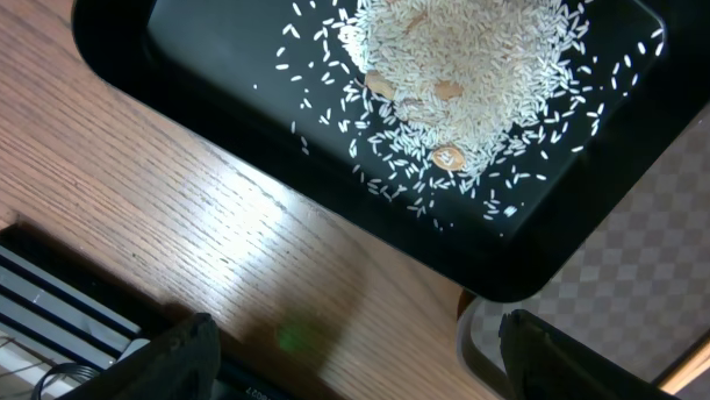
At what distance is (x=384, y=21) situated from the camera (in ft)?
0.66

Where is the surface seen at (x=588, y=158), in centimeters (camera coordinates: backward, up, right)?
(-22.4, 2.5, 14.0)

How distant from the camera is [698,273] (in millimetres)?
253

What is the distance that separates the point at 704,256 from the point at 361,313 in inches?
9.21

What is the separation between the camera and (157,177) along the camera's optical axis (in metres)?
0.23

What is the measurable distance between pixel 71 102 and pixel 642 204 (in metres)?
0.35

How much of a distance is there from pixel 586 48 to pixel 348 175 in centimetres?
15.2

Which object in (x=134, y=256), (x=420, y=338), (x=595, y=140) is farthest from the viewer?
(x=420, y=338)

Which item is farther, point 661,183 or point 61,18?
point 661,183

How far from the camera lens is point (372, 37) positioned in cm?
20.3

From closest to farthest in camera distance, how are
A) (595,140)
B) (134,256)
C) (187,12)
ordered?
(187,12) → (595,140) → (134,256)

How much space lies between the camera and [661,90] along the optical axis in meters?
0.20

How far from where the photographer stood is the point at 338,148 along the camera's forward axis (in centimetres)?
22.5

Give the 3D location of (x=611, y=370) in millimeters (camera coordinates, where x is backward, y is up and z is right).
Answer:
(-63, -29, 44)

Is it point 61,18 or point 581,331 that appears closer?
point 61,18

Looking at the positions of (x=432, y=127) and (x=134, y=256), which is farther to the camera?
(x=134, y=256)

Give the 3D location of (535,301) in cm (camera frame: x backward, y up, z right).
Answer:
(-26.0, -7.1, 12.5)

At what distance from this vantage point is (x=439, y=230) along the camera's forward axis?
0.796 ft

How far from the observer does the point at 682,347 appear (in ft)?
0.89

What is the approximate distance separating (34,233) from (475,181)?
287mm

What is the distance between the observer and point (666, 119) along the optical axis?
0.641ft

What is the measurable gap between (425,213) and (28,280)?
0.25 m

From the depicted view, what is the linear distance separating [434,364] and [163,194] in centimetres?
22.4
